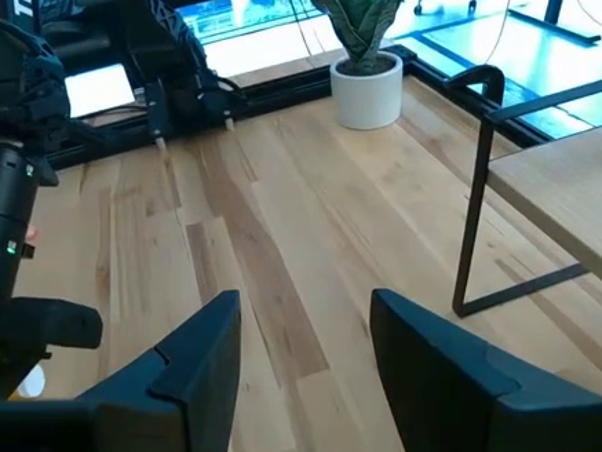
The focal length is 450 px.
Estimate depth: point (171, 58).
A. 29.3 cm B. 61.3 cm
B
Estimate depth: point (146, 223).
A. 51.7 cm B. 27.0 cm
A
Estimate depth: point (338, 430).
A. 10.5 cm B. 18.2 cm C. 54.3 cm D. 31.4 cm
D
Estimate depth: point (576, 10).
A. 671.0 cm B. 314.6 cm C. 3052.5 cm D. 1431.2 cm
B
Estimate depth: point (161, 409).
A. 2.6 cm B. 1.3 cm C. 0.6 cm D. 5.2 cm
D
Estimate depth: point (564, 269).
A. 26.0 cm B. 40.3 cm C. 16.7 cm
B
